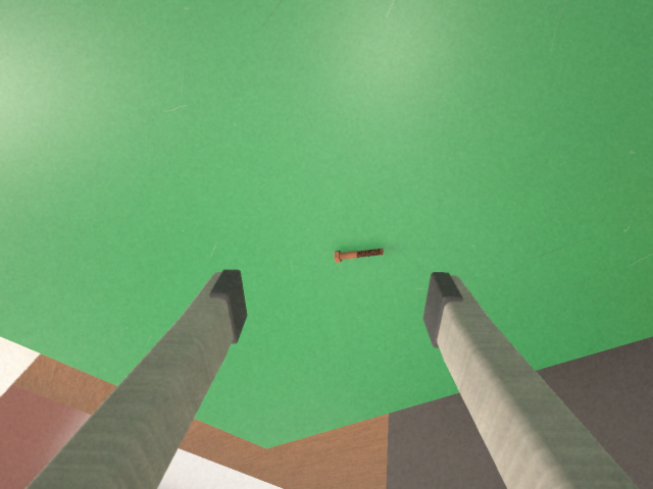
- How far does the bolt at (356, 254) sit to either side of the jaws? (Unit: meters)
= right 0.015
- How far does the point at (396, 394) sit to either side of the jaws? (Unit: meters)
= right 0.071
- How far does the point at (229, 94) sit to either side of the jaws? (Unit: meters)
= left 0.057
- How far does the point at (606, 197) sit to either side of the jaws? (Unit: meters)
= right 0.143
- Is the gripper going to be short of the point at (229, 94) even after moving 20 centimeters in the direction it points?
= No
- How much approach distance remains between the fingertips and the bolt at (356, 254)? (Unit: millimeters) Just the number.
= 98
